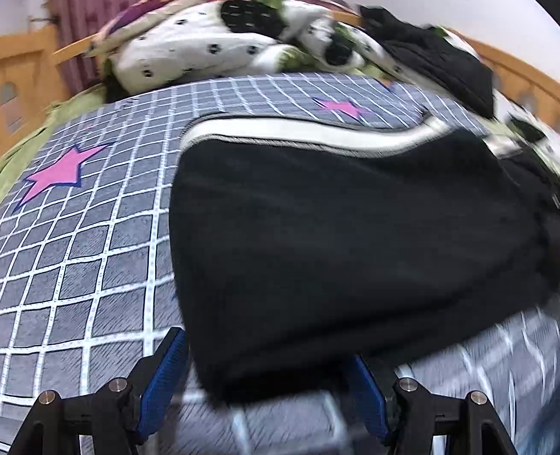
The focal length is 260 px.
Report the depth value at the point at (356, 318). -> That's 0.098 m.
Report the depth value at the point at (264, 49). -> That's 0.539 m.
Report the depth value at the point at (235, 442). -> That's 0.081 m.
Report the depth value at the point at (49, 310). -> That's 0.128 m.
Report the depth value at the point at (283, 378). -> That's 0.099 m.
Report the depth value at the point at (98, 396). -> That's 0.053 m.
